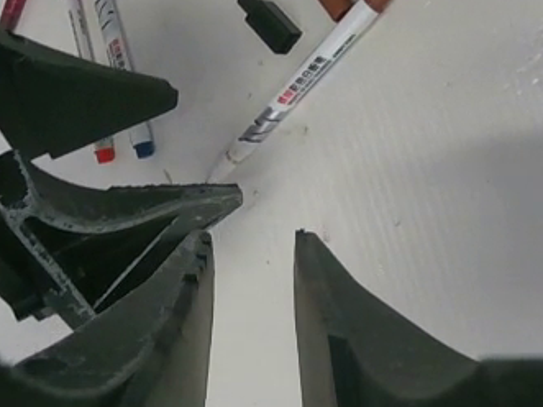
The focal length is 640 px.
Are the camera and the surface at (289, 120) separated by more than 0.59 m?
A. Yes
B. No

B

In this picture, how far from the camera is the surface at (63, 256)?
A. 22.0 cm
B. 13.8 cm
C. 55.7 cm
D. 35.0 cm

A

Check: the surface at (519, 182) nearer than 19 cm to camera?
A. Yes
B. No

B

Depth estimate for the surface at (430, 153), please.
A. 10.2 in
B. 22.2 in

A

